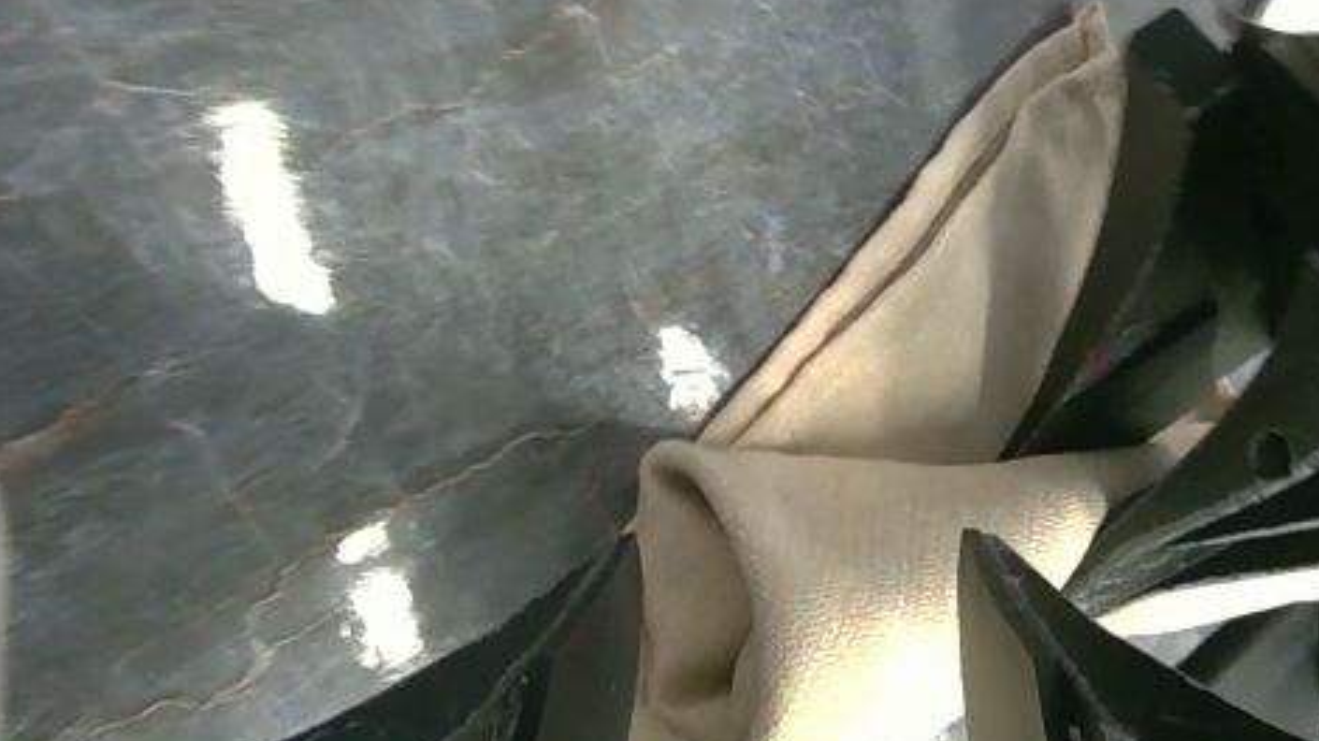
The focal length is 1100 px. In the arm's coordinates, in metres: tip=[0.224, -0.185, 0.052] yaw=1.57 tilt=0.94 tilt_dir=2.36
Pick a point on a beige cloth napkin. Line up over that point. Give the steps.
Beige cloth napkin: pixel (798, 531)
Where the gripper would land: (602, 484)
Gap right in the image: about 0.024 m
Gap up in the image: about -0.009 m
Image right, in the arm's axes = (cos(yaw), sin(yaw)) = (cos(1.57), sin(1.57)) = (0.001, 1.000)
Image up, in the arm's axes = (-sin(yaw), cos(yaw)) = (-1.000, 0.001)
Move = gap right * image right + gap up * image up = 0.024 * (0.001, 1.000) + (-0.009) * (-1.000, 0.001) = (0.009, 0.024) m
Goal = tip + move = (0.224, -0.185) + (0.009, 0.024) = (0.233, -0.161) m
Distance to move = sqrt(0.009^2 + 0.024^2) = 0.026 m
Lined up to begin with (within 0.02 m)? 0.026 >= 0.02, so no
